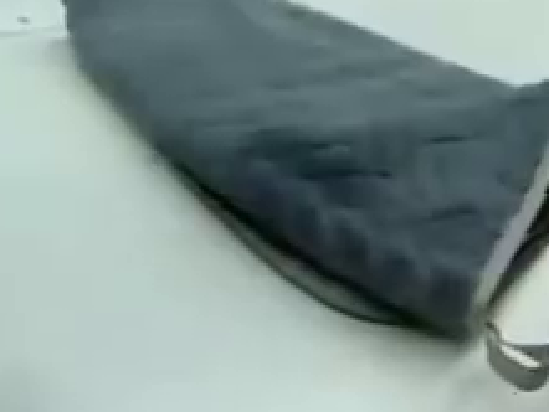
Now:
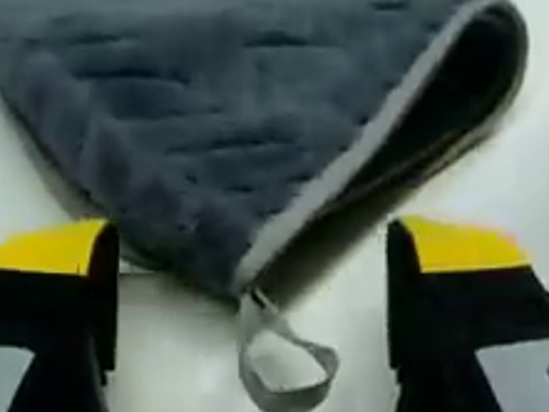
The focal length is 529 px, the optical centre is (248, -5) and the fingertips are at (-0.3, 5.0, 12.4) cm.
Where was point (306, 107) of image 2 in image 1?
[480, 185]
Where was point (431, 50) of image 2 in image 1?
out of view
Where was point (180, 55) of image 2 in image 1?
[380, 156]
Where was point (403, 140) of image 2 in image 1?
out of view
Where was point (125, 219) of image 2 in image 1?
[372, 282]
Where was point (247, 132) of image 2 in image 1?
[444, 208]
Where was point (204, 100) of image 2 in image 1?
[408, 188]
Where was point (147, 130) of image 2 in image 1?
[375, 214]
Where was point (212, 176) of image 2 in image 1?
[432, 242]
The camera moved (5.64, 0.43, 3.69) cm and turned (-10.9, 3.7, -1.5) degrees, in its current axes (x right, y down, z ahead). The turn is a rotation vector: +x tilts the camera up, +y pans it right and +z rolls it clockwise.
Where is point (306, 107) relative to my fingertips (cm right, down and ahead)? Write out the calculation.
Same point in image 1: (480, 185)
Lens distortion: too large to triangulate
Depth by eye ≈ 15.8 cm
Right of the camera = (x − centre x) × depth ÷ focal length = (306 − 248) × 15.8 ÷ 529 = 1.7 cm
Down from the camera = (y − centre y) × depth ÷ focal length = (107 − (-5)) × 15.8 ÷ 529 = 3.3 cm
Offset = (right, down, depth) − fingertips = (1.7, 3.3, 15.8) − (-0.3, 5.0, 12.4) = (2.0, -1.7, 3.4) cm
Between the fingers? no
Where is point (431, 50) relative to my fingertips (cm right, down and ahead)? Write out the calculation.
Same point in image 1: out of view, so can't triangulate
Depth by eye ≈ 16.8 cm
Right of the camera ≈ 6.1 cm
Down from the camera ≈ 1.8 cm
Offset = (right, down, depth) − fingertips = (6.1, 1.8, 16.8) − (-0.3, 5.0, 12.4) = (6.4, -3.2, 4.4) cm
Between the fingers? no
